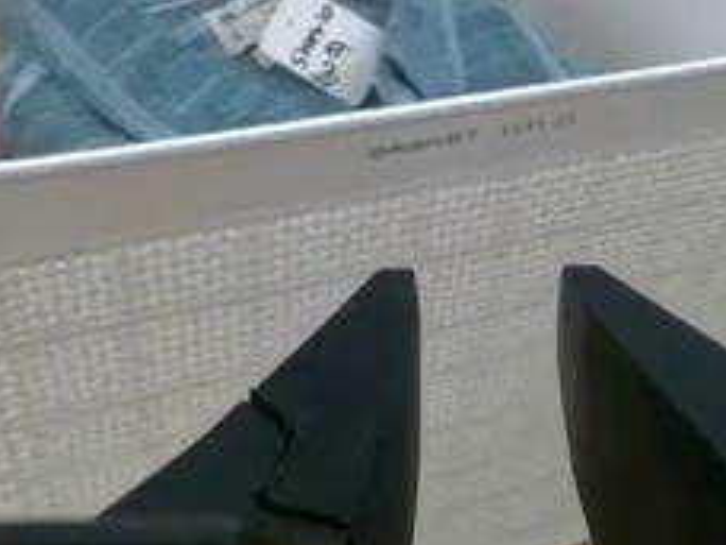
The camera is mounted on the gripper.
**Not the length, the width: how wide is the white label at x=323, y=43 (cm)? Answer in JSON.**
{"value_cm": 3.3}

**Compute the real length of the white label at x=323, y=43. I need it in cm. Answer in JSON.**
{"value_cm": 4.7}

